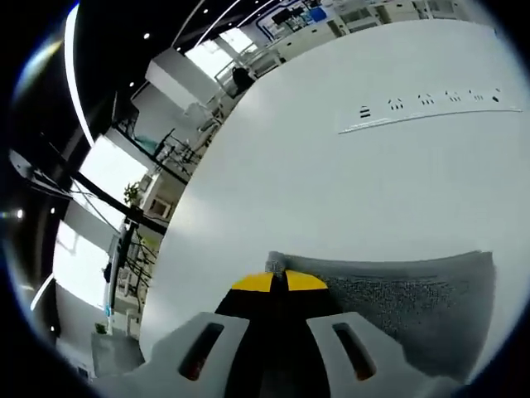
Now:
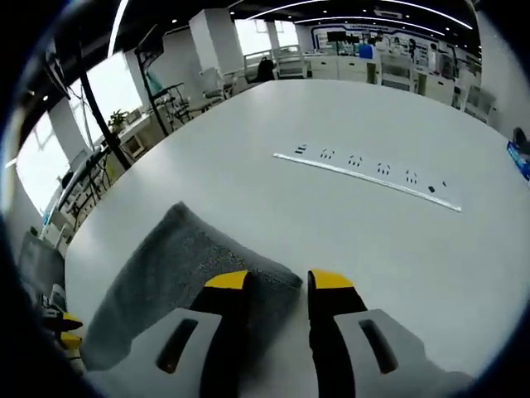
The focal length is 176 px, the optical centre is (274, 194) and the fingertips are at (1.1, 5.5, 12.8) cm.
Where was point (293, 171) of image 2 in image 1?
[377, 136]
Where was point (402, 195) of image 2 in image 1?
[482, 114]
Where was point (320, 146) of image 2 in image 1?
[382, 100]
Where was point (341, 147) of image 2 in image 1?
[399, 92]
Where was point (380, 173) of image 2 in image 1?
[454, 102]
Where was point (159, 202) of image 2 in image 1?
[218, 250]
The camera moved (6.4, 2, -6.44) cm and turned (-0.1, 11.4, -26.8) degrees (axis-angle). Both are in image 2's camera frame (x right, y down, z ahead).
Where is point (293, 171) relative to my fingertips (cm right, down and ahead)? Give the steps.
In image 1: (377, 136)
Lens distortion: too large to triangulate
Estimated depth: about 23.1 cm
Right of the camera = (x - centre x) * depth / focal length = (293 - 274) * 23.1 / 176 = 2.5 cm
Down from the camera = (y - centre y) * depth / focal length = (171 - 194) * 23.1 / 176 = -3.0 cm
From the fingertips = (right, down, depth) - fingertips = (2.5, -3.0, 23.1) - (1.1, 5.5, 12.8) = (1.4, -8.5, 10.3) cm
Between the fingers? no
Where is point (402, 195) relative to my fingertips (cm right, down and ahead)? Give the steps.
In image 1: (482, 114)
Lens distortion: too large to triangulate
Estimated depth: about 16.6 cm
Right of the camera: about 14.9 cm
Down from the camera: about 0.1 cm
From the fingertips = (right, down, depth) - fingertips = (14.9, 0.1, 16.6) - (1.1, 5.5, 12.8) = (13.8, -5.4, 3.8) cm
Between the fingers? no
